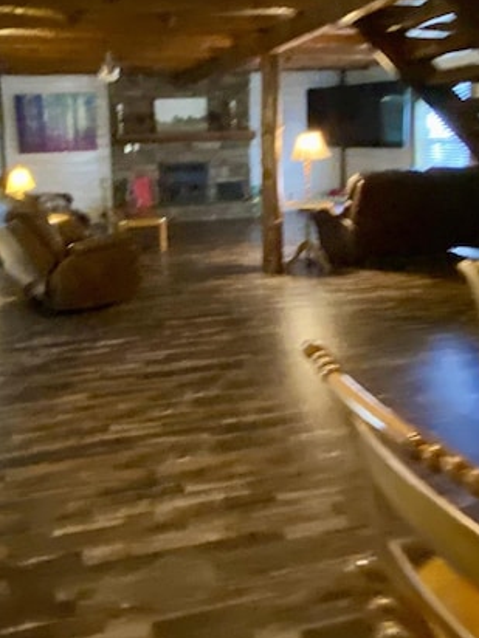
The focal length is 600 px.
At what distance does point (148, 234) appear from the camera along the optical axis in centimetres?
771

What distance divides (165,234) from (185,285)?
1801 millimetres

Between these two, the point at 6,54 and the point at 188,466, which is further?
the point at 6,54

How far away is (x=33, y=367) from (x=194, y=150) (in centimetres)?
616

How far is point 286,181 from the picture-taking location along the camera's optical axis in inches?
382

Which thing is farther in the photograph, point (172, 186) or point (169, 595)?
point (172, 186)

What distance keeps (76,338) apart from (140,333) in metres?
0.43

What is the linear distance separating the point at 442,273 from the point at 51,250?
3513 mm

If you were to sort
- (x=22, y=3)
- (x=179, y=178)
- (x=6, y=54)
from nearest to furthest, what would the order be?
(x=22, y=3)
(x=6, y=54)
(x=179, y=178)

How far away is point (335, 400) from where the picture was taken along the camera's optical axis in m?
1.02

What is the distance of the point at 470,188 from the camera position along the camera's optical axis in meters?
6.04

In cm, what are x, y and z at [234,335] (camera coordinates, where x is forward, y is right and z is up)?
(418, -5, -8)

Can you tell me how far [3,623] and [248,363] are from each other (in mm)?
2091

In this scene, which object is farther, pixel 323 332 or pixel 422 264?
pixel 422 264

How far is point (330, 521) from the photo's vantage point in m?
2.33

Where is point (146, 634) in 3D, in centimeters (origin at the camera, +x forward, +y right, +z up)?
(182, -27, -82)

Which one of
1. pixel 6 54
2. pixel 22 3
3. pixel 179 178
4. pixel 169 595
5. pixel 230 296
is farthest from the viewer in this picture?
pixel 179 178

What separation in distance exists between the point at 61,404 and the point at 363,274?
3.49 m

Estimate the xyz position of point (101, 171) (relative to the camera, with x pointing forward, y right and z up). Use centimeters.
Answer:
(837, -201, 216)

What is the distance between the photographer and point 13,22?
453cm

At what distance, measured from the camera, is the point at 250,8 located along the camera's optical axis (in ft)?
14.0

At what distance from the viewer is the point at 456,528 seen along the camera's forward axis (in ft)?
2.62

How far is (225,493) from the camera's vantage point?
8.07 ft
